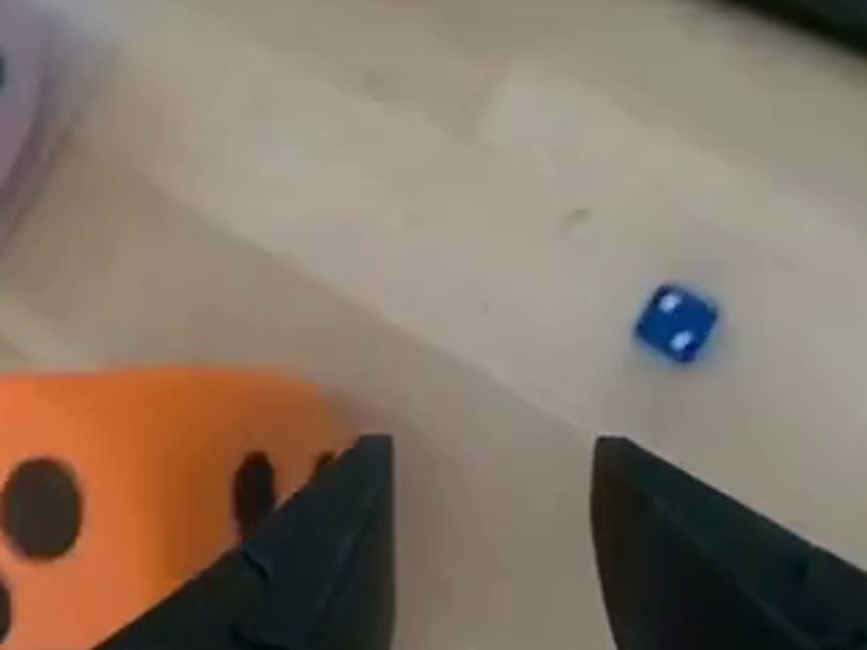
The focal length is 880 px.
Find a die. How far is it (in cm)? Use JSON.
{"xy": [680, 316], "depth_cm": 18.4}
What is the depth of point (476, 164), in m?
0.212
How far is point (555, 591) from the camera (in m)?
0.194
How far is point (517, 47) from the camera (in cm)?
21.3
